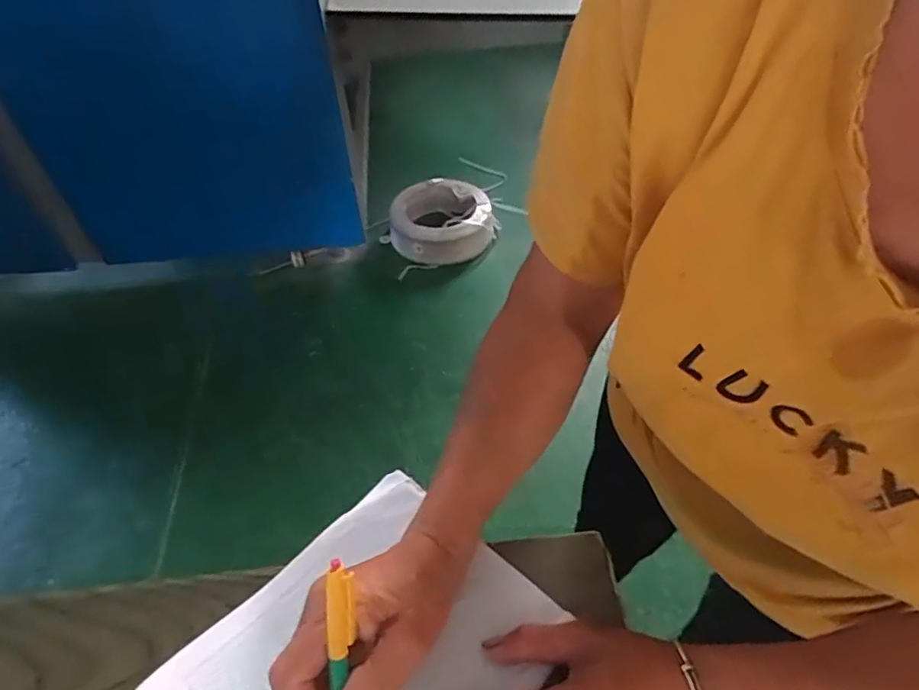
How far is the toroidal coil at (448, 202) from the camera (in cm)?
188.3
